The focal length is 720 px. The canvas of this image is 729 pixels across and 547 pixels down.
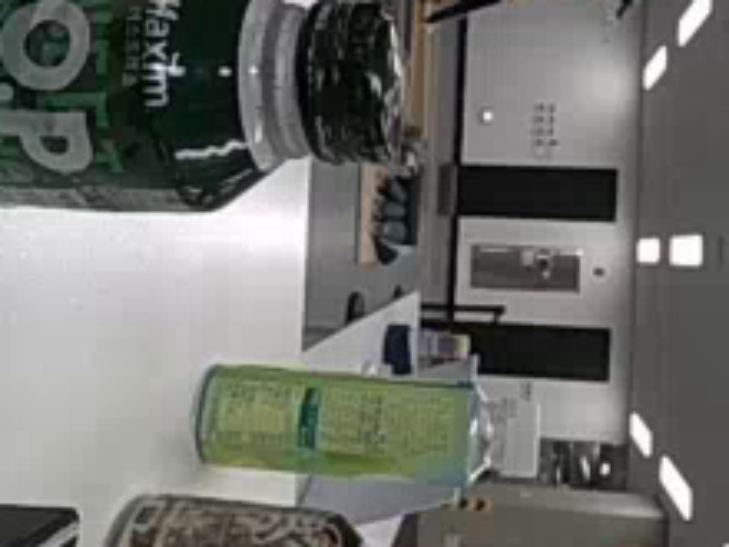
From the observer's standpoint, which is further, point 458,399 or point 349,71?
point 458,399

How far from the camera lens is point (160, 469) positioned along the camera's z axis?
37.0cm

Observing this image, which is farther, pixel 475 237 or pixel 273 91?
pixel 475 237

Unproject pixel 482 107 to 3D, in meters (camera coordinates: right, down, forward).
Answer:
(1.869, -2.627, 11.136)

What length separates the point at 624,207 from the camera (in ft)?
35.128

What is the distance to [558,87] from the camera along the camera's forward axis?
1087.5 centimetres

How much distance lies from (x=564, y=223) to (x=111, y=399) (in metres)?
11.114

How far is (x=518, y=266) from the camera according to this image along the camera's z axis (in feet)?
36.429

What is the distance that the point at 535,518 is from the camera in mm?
8036

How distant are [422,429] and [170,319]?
0.457ft

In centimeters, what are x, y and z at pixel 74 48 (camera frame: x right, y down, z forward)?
(-5.8, -4.6, 14.8)

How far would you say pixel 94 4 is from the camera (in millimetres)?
150

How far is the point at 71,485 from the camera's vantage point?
299mm

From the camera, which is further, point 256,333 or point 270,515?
point 256,333

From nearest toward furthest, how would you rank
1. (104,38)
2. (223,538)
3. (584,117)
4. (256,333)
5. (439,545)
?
(104,38), (223,538), (256,333), (439,545), (584,117)

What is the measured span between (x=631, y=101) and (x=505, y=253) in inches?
120.28

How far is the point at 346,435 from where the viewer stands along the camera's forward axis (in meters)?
0.375

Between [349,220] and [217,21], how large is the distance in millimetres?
4316

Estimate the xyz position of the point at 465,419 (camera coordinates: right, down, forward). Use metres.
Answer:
(0.053, 0.075, 0.370)

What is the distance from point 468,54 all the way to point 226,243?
37.409 ft

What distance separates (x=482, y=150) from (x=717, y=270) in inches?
210.87

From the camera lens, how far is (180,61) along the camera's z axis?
5.86 inches

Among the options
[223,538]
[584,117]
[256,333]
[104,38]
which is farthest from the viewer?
[584,117]
